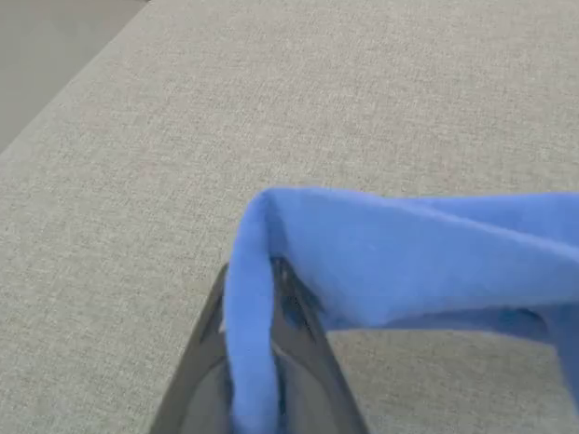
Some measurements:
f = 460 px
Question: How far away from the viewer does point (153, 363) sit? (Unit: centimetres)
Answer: 19.8 cm, roughly.

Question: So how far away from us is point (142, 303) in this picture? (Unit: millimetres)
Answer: Maybe 215 mm.

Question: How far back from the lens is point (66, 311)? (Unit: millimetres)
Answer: 216 mm, roughly.

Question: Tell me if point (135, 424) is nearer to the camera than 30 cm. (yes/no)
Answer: Yes.

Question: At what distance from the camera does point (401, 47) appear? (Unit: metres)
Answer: Looks like 0.326 m.

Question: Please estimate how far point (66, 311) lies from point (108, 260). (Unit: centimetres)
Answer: They're about 3.3 cm apart.

